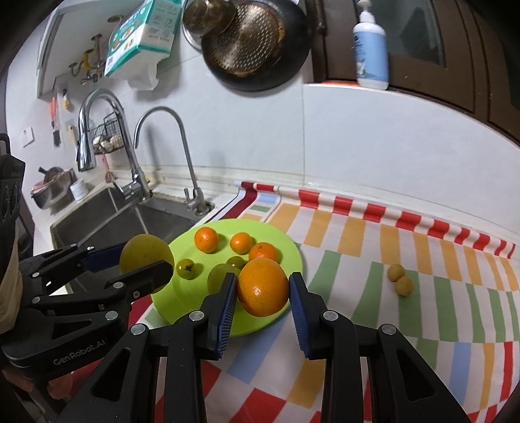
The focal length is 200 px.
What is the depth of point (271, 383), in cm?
15.5
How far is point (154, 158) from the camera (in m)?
0.598
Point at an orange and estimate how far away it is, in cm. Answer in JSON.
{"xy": [263, 286], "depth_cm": 10.7}
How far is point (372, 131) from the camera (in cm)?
28.2
